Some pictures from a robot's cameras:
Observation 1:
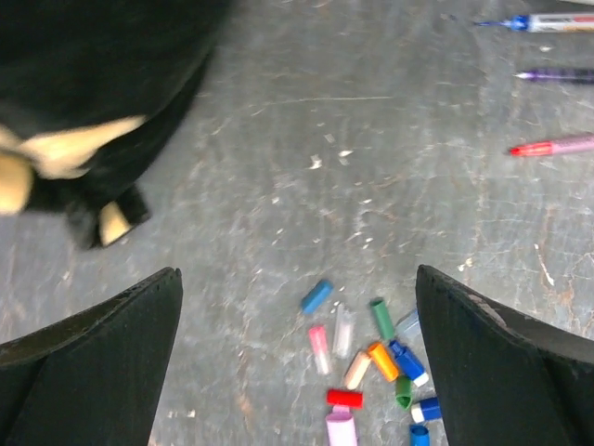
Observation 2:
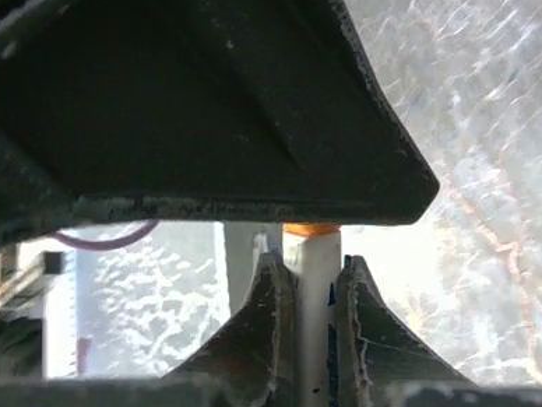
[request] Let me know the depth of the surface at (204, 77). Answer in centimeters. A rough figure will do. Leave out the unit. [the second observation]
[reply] 10
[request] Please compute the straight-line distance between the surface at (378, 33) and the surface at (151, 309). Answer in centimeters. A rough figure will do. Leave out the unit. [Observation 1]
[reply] 27
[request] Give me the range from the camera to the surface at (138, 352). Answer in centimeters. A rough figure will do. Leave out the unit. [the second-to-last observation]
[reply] 11
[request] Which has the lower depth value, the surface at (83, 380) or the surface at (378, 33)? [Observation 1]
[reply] surface at (83, 380)
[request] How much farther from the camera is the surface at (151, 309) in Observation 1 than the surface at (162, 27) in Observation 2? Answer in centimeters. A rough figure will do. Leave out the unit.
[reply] 3
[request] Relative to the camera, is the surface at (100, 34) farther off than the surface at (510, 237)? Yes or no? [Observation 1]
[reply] No.
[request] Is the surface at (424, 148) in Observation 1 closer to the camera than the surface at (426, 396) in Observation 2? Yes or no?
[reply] No.
